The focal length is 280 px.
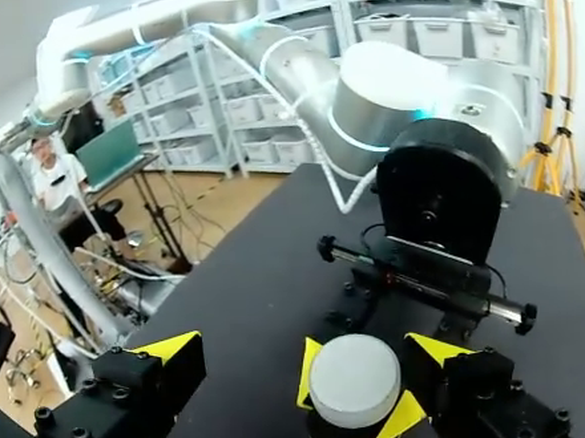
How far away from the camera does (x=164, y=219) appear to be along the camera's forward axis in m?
1.474

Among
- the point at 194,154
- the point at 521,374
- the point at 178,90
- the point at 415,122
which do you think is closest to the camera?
the point at 415,122

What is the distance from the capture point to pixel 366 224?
0.484 metres

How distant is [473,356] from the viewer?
0.217 feet

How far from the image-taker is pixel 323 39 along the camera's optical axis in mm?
1501

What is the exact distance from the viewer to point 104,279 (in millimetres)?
1455

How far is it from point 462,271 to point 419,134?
7.8 centimetres

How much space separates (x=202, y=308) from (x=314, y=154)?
5.646 ft

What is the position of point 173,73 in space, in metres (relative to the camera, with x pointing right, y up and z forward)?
(-1.164, 1.436, 2.296)

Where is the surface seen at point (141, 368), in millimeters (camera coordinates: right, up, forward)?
(-47, -44, 67)

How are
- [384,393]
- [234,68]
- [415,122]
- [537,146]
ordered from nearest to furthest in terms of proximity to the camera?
[384,393] → [415,122] → [537,146] → [234,68]

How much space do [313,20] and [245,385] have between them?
2014 mm

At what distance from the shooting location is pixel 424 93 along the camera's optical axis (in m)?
0.237

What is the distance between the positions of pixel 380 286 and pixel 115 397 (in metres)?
0.146

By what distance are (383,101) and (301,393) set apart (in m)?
0.250

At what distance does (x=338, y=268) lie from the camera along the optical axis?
1.364 feet

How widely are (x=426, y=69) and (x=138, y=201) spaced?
10.463 ft

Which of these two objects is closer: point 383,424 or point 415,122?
point 383,424

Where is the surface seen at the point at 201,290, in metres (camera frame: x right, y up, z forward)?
(-0.154, -0.117, 0.444)

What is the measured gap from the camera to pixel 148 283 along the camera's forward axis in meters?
1.161

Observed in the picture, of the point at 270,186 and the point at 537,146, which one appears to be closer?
the point at 537,146

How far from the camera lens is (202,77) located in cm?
214.9

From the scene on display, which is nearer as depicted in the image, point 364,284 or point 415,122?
point 415,122
